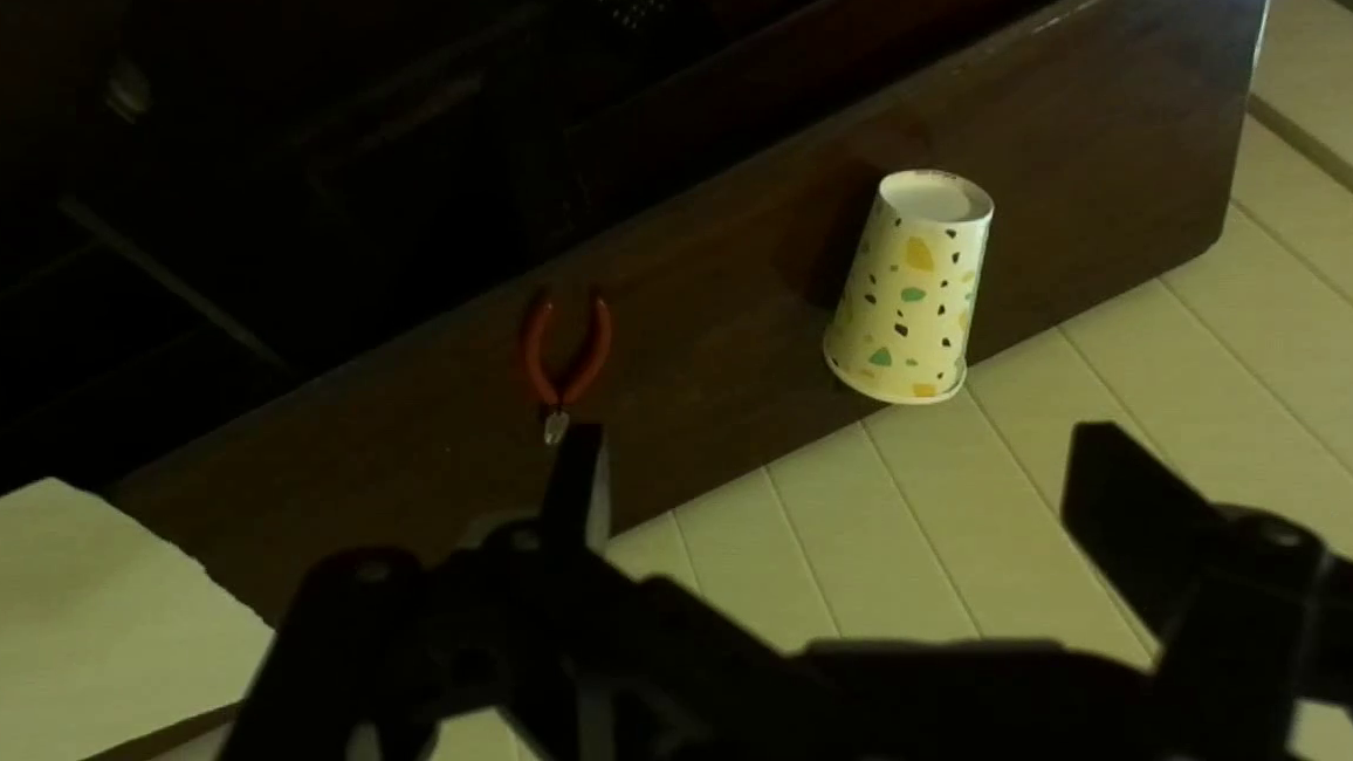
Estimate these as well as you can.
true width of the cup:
6.7 cm
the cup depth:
46.2 cm
